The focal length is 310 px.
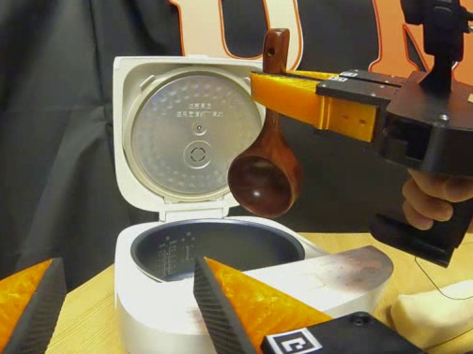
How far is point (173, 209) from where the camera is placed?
45.3 cm

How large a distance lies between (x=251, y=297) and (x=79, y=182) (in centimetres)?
73.3

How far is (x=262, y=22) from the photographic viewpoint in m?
0.605

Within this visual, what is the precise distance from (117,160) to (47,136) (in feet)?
1.342

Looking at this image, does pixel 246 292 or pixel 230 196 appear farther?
pixel 230 196

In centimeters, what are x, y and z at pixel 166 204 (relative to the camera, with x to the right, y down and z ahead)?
(-10.5, 4.9, 44.7)

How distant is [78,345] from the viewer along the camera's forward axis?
1.066 ft

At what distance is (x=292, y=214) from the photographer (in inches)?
29.98

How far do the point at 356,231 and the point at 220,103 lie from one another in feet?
1.828

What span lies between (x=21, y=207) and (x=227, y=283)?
0.668 meters

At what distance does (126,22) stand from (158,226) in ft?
2.397

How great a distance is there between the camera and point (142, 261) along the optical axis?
0.364 meters

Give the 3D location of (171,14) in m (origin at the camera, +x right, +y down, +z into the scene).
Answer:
(-0.146, -0.500, 0.693)

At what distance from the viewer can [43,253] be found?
2.060ft

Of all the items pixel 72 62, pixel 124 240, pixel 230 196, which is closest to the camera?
pixel 124 240

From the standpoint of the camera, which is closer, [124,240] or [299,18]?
[124,240]

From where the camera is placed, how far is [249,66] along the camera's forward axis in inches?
15.75

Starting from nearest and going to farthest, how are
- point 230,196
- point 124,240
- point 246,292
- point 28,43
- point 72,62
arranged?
point 246,292 < point 124,240 < point 230,196 < point 28,43 < point 72,62

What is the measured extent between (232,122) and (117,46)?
0.578 meters

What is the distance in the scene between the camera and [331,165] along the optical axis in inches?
27.01

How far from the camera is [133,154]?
0.402 metres

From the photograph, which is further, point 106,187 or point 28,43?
point 106,187

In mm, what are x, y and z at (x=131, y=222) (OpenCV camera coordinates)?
(-297, 157, 831)
